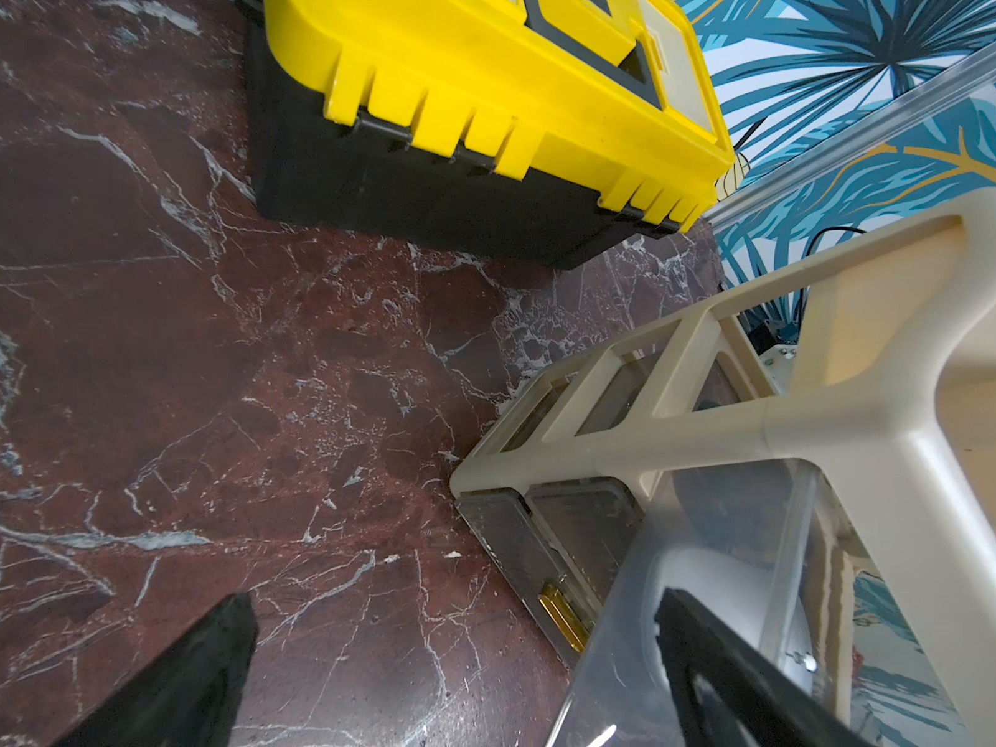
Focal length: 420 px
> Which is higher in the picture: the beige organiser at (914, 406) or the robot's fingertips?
the beige organiser at (914, 406)
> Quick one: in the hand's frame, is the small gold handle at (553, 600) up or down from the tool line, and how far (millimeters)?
down 163 millimeters
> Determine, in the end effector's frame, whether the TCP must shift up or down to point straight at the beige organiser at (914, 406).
up
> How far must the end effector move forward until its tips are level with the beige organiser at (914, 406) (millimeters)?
roughly 42 millimeters
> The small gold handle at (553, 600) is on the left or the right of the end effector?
right
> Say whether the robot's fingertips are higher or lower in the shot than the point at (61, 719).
higher
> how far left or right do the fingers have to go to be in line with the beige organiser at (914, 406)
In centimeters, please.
right 13.4 centimeters
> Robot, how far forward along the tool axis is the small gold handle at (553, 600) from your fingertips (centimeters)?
roughly 12.1 centimeters
